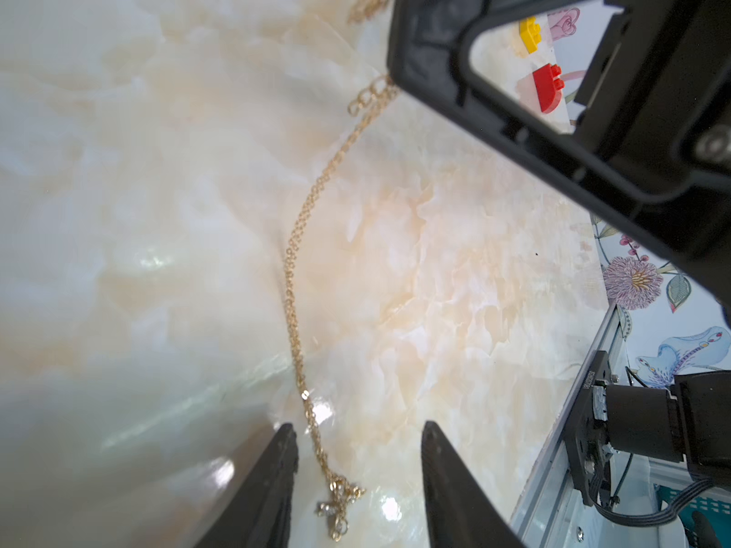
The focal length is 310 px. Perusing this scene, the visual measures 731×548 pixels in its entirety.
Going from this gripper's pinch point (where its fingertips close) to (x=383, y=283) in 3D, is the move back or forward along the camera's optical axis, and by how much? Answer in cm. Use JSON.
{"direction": "forward", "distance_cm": 4.6}

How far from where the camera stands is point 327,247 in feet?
0.404

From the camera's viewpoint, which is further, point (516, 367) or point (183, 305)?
point (516, 367)

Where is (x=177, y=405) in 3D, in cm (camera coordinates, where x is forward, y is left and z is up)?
(8.2, 5.0, -3.3)

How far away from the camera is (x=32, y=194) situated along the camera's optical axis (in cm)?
6.7

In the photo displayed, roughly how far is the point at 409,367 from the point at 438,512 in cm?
6.9

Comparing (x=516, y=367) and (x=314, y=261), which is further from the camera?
(x=516, y=367)

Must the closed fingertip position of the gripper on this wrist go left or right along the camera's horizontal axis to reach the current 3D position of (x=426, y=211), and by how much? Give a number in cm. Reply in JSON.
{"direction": "right", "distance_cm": 3.6}

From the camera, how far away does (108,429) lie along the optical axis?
0.072m

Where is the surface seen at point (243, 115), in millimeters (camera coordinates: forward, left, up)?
(105, 42, 51)

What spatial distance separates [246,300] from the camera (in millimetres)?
98

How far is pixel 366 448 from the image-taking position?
124mm

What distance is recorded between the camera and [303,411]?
0.107 metres

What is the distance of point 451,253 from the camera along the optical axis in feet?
0.618

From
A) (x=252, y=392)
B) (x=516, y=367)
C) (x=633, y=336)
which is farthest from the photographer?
(x=633, y=336)

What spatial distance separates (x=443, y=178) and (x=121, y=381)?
182 mm

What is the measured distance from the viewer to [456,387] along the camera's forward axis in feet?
0.573

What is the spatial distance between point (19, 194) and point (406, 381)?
139 mm

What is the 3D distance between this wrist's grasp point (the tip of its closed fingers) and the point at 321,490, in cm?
2.9

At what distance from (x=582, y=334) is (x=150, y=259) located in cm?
43.9

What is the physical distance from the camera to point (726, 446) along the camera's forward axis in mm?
253

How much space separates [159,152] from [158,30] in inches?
1.40

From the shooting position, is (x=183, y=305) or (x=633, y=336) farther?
(x=633, y=336)

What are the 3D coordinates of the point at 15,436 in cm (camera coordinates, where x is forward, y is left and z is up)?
(6.2, 7.1, -3.1)

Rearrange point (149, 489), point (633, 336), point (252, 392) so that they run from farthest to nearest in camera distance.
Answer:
point (633, 336), point (252, 392), point (149, 489)

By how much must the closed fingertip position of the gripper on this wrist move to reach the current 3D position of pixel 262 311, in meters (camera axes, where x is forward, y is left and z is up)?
(0.005, 0.032, 0.037)

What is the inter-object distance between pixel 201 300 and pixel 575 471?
349 millimetres
